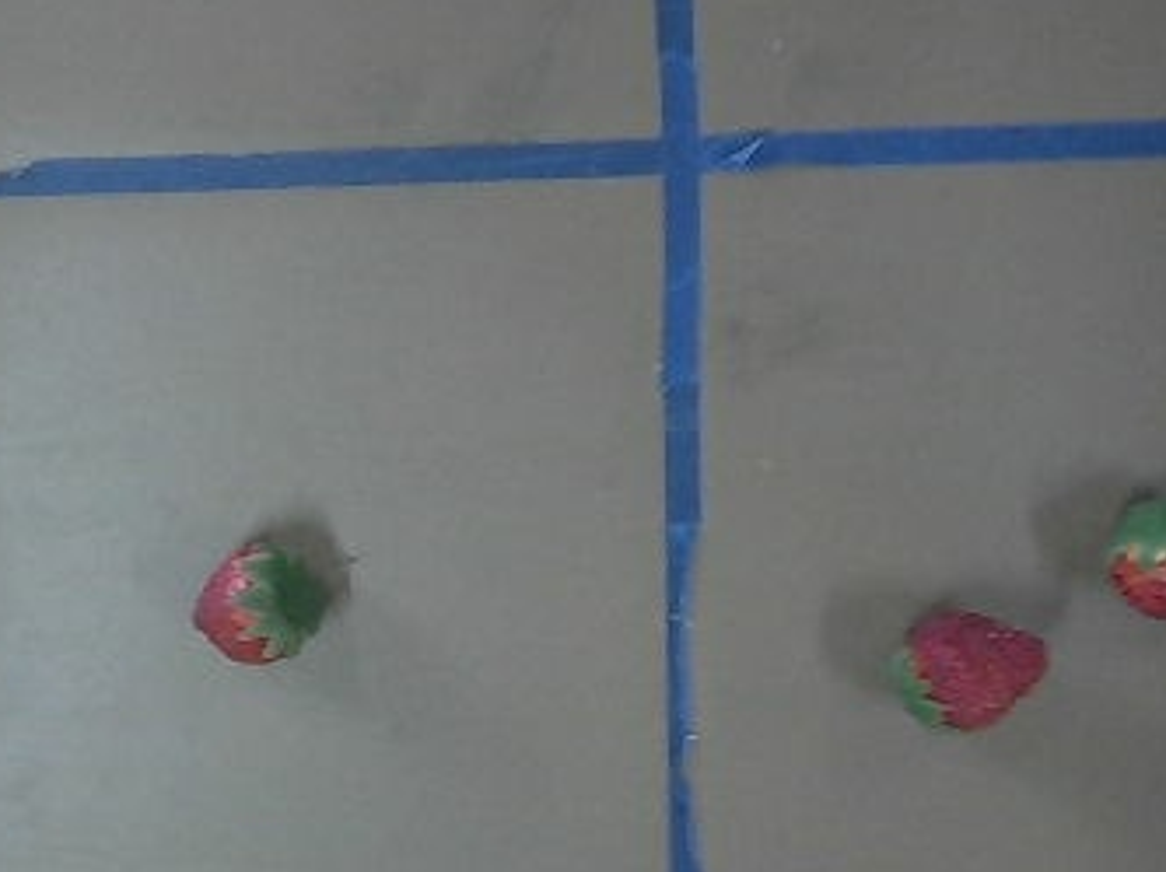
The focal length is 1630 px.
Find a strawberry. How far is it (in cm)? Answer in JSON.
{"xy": [964, 670], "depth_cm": 42.4}
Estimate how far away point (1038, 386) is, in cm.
44.0
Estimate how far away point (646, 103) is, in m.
0.429
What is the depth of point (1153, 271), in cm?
43.4
